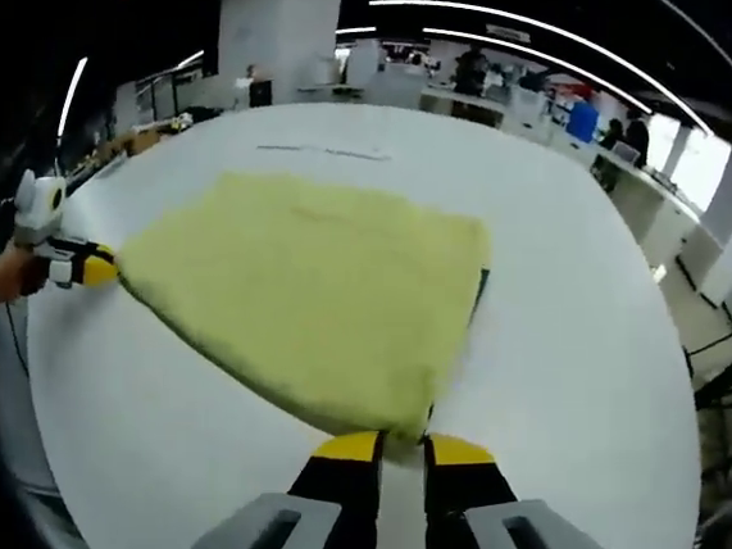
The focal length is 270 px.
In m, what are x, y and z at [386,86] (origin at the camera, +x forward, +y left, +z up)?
(1.554, -0.095, 1.309)

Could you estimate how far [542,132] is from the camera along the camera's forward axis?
157.0cm

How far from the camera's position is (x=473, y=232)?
0.771 ft

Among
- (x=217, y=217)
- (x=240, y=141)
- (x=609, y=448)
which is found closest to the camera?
(x=609, y=448)

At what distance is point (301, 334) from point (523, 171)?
0.493 m

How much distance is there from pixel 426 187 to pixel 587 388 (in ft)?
0.915

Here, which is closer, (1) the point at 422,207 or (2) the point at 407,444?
(2) the point at 407,444

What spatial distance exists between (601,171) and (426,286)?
380.0cm

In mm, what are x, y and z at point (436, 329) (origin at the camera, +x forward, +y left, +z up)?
(153, -41, -32)

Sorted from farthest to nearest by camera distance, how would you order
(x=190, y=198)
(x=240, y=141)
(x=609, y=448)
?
(x=240, y=141)
(x=190, y=198)
(x=609, y=448)

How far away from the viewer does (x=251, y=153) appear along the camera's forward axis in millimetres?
457

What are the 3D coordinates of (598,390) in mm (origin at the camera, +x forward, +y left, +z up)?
(123, -159, -75)

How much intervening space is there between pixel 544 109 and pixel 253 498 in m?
2.404

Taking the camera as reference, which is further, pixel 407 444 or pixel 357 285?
pixel 357 285

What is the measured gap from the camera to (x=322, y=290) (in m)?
0.178

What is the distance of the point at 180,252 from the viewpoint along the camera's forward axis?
0.732 ft

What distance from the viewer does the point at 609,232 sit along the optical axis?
0.973 feet

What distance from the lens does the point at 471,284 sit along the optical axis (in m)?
0.182

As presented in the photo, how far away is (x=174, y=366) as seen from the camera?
142 mm

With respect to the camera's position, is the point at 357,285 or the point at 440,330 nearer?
the point at 440,330

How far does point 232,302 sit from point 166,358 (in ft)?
0.217

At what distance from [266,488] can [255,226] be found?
0.217m

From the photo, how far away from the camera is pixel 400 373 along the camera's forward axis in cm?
12.9
